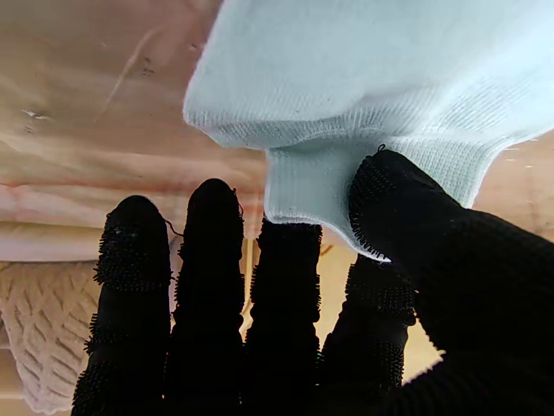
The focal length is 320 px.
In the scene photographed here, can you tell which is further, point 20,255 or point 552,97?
point 20,255

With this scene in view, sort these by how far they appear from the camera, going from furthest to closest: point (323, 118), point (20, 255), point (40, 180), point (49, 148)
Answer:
point (20, 255), point (40, 180), point (49, 148), point (323, 118)

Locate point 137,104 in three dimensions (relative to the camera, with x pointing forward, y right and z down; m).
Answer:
(0.087, -0.039, -0.029)

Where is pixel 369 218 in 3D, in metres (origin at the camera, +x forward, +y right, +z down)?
(0.087, 0.025, 0.003)

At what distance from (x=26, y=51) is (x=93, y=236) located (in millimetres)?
339

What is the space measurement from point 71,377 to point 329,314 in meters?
0.287

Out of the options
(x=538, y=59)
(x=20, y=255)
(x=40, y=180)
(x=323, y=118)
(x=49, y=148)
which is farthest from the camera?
(x=20, y=255)

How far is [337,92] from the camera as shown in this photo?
0.245ft

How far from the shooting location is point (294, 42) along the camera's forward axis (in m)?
0.061

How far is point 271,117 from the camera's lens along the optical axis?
8.5cm

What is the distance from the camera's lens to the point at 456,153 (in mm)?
99

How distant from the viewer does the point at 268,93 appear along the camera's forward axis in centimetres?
7.6

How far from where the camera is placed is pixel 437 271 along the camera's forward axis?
2.41 inches

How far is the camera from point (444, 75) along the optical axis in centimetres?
6.9

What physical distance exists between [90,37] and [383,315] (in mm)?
111

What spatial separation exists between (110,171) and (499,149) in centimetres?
15.4

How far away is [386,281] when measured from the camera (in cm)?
10.9

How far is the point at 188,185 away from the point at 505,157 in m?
0.135

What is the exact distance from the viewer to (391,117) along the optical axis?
0.276ft

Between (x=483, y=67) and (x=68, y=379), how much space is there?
41.2 cm

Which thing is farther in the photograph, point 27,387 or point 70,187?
point 27,387

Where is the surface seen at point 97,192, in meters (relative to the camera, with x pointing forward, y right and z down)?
(0.189, -0.110, -0.009)
